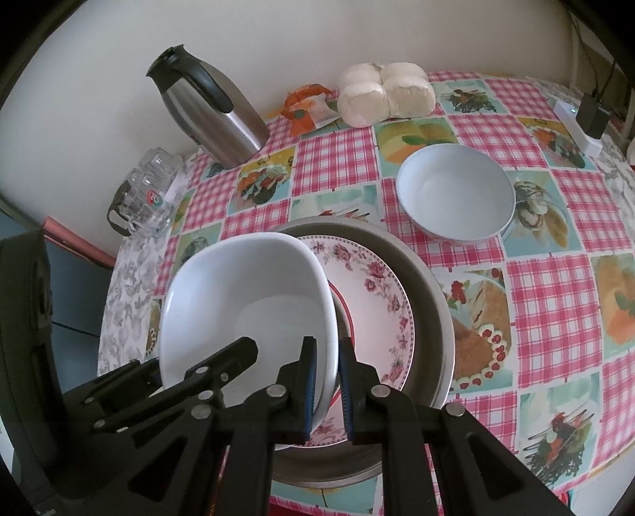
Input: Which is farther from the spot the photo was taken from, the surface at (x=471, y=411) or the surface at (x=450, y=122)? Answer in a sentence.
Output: Given the surface at (x=471, y=411) and the surface at (x=450, y=122), the farther one from the lens is the surface at (x=450, y=122).
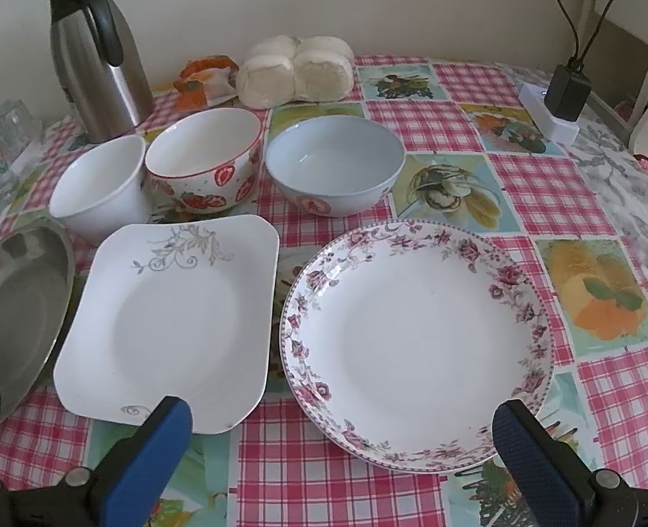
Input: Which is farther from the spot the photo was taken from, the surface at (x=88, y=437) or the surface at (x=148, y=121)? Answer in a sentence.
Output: Given the surface at (x=88, y=437) and the surface at (x=148, y=121), the farther one from the lens is the surface at (x=148, y=121).
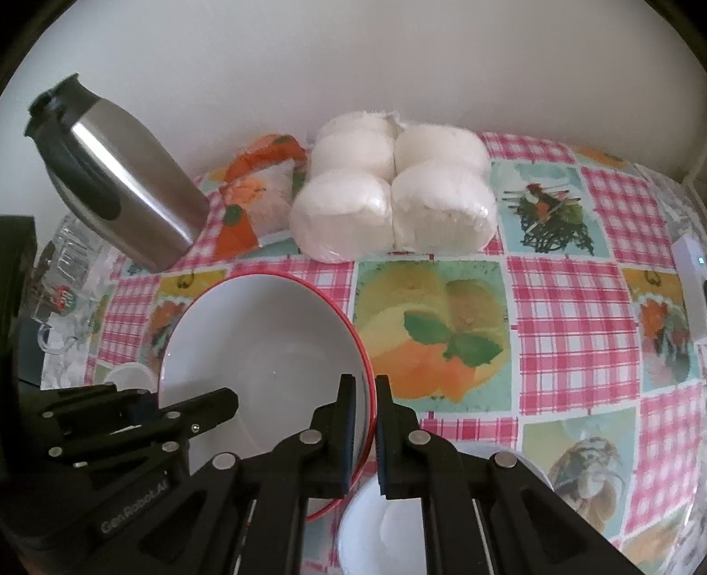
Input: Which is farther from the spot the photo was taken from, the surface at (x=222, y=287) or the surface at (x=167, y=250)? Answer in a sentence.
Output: Given the surface at (x=222, y=287) and the surface at (x=167, y=250), the farther one from the lens is the surface at (x=167, y=250).
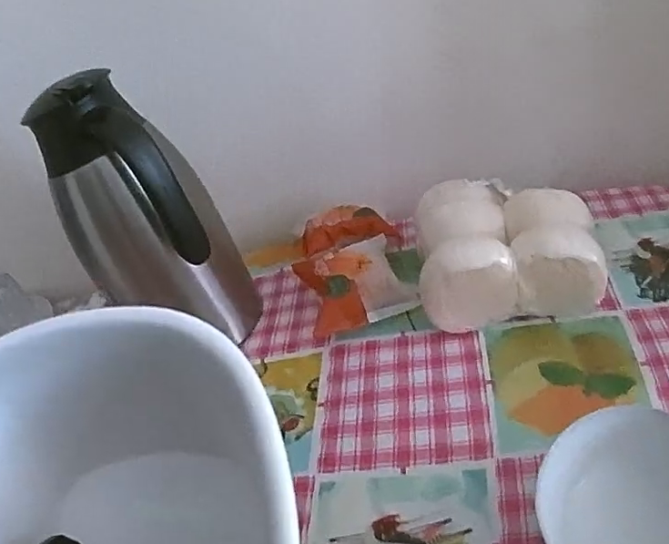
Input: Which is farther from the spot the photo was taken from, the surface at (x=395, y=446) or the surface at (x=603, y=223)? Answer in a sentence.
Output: Given the surface at (x=395, y=446) and the surface at (x=603, y=223), the farther one from the lens is the surface at (x=603, y=223).
